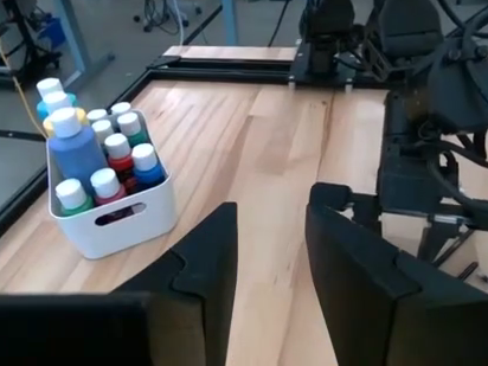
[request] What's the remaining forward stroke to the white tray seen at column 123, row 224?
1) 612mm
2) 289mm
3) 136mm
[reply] 2
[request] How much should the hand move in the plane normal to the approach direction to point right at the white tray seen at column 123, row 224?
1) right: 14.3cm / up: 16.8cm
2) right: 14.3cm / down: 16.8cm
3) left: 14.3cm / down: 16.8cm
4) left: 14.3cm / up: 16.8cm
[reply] 3
